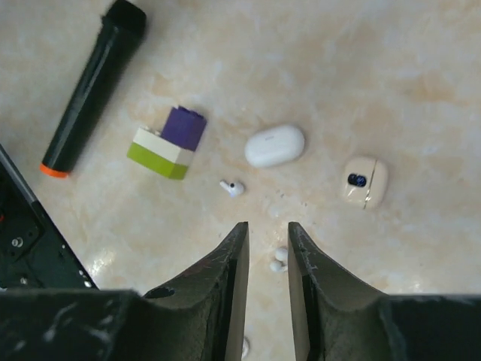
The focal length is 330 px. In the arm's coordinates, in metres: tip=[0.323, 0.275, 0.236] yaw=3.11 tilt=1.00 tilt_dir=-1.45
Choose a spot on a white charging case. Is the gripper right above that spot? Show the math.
White charging case: at (273, 147)
Spot straight below the gripper: (316, 223)
Offset right in the image ≈ -0.043 m
Offset up in the image ≈ 0.082 m
Image right, in the arm's axes = (cos(yaw), sin(yaw)) = (cos(3.11), sin(3.11)) = (-1.000, 0.032)
Image up, in the arm's axes = (-sin(yaw), cos(yaw)) = (-0.032, -1.000)
Move = offset right * image right + offset up * image up = -0.043 * (-1.000, 0.032) + 0.082 * (-0.032, -1.000) = (0.040, -0.083) m
New position = tip + move = (0.323, 0.275) + (0.040, -0.083) = (0.363, 0.192) m
Distance to move = sqrt(0.040^2 + (-0.083)^2) = 0.092 m
Lined up (within 0.02 m)? 0.092 >= 0.02, so no
